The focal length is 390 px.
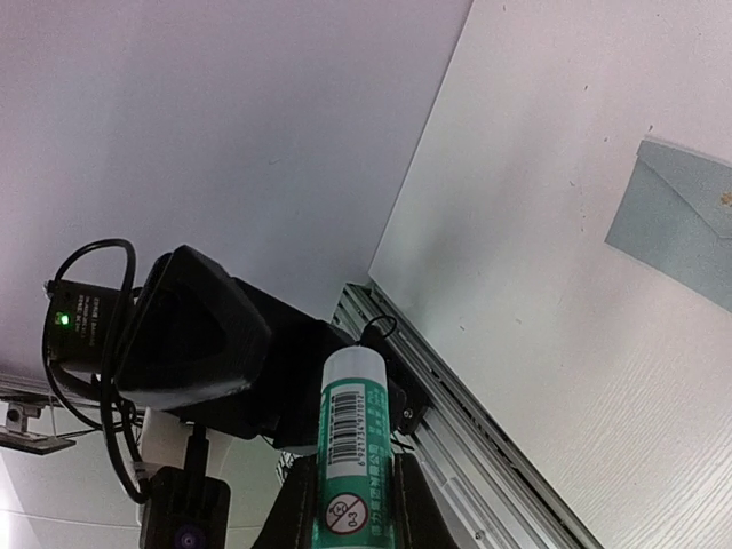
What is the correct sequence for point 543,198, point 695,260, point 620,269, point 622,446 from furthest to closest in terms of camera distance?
point 543,198 > point 620,269 > point 622,446 > point 695,260

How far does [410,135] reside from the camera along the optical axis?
2.076 feet

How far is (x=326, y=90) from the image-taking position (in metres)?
0.549

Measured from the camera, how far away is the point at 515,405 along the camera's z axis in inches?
15.63

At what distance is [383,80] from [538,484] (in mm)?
596

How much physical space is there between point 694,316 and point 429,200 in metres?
0.419

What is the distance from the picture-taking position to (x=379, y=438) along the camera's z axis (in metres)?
0.093

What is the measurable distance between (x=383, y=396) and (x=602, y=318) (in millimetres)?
313

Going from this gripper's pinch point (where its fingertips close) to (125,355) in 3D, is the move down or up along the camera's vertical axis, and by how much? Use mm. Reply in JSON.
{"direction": "up", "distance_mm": 21}

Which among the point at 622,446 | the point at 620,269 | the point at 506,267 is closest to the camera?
the point at 622,446

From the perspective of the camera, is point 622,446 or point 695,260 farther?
point 622,446

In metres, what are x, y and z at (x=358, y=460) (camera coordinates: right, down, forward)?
(0.000, 0.043, 0.085)

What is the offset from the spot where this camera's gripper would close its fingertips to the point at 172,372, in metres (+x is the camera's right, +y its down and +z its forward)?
(-0.061, -0.020, 0.025)

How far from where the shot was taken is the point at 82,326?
0.190 m

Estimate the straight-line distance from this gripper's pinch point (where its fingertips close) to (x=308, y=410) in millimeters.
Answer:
76

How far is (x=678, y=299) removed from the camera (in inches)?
10.15

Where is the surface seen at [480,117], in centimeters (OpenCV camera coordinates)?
(17.5, -22.5, 51.2)

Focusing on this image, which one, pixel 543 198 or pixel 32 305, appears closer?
pixel 543 198

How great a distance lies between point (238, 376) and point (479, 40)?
24.68 inches

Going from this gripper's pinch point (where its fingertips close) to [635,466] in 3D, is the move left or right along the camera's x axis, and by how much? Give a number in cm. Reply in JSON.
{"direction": "right", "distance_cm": 24.7}

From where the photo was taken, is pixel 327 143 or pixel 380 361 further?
pixel 327 143

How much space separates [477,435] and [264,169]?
47.6cm

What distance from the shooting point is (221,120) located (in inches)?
20.27

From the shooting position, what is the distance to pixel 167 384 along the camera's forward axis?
0.117 meters

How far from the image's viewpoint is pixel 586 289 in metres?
0.345

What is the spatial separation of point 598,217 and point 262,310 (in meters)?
0.336

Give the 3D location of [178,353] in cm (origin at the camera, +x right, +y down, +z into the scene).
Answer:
(-6.8, 3.0, 13.6)
